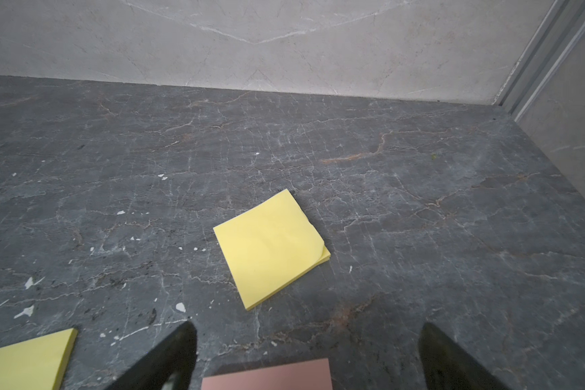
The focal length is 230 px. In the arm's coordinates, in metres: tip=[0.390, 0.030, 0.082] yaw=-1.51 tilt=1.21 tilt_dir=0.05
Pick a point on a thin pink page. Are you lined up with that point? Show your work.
Thin pink page: pixel (293, 384)
Spot straight below the gripper: (309, 364)
Offset right in the picture ≈ -0.010 m
Offset up in the picture ≈ -0.009 m
Picture right, in the arm's axes = (cos(yaw), sin(yaw)) = (cos(-1.51), sin(-1.51)) = (0.061, -0.998)
Picture up, in the arm's axes = (-sin(yaw), cos(yaw)) = (0.998, 0.061)
Move = offset right × picture right + offset up × picture up = -0.010 × (0.061, -0.998) + (-0.009) × (0.998, 0.061) = (-0.010, 0.009) m
Goal = tip + move = (0.390, 0.030) + (-0.010, 0.009) = (0.380, 0.039) m
Length of the move = √((-0.010)² + 0.009²) = 0.013 m
Lined up (within 0.02 m)? 0.013 < 0.02, so yes
